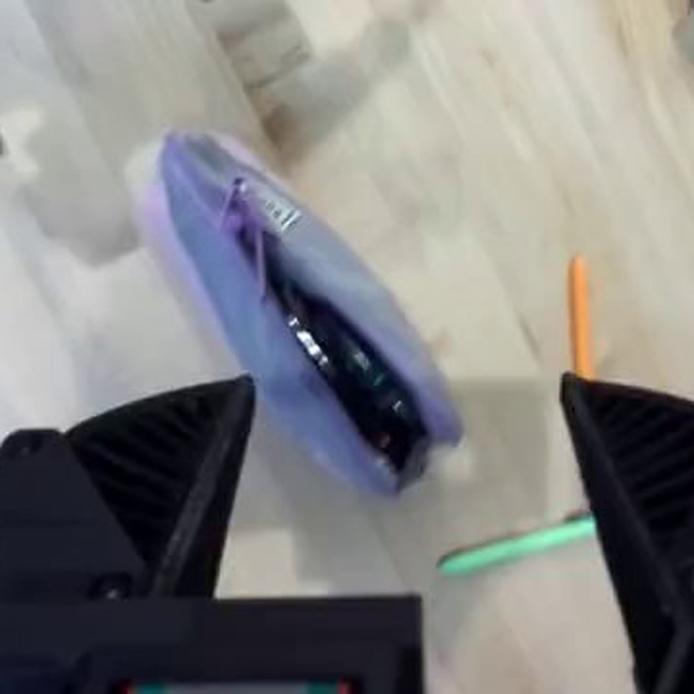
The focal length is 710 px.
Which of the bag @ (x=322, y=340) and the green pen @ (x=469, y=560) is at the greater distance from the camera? green pen
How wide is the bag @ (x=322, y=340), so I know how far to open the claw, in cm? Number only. 8.1
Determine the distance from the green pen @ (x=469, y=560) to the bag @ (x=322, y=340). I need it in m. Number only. 0.171
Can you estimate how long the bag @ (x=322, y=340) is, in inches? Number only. 8.7
